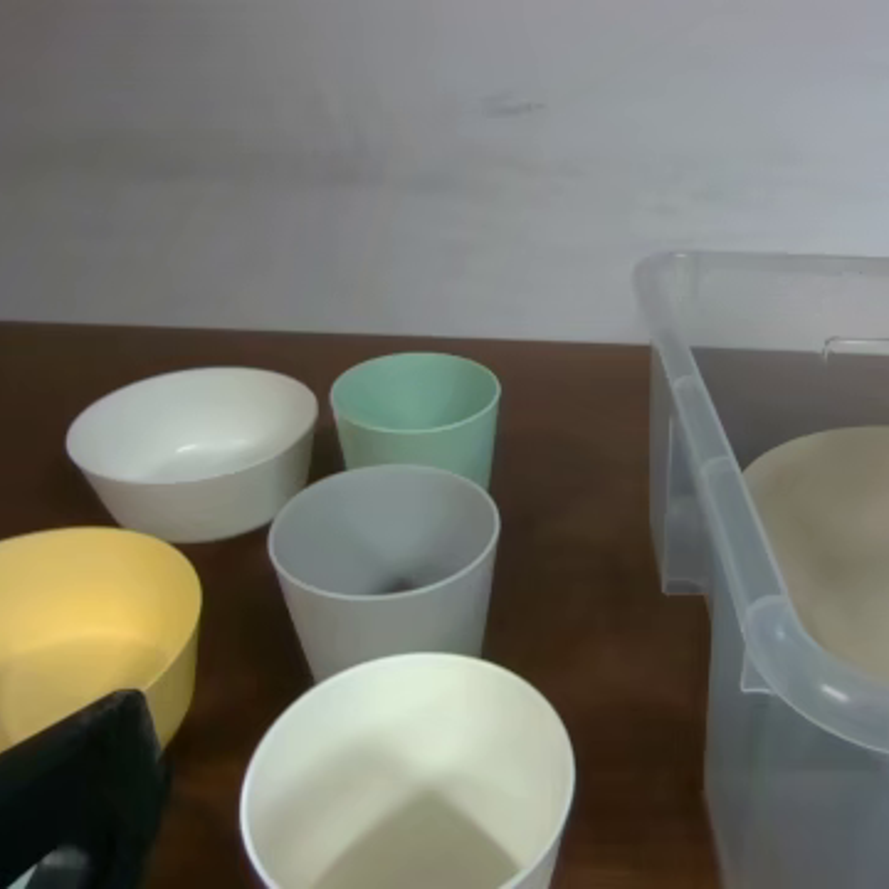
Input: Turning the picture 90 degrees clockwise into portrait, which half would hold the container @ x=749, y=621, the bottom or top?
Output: Bottom
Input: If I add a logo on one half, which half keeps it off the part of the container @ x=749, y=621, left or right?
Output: Left
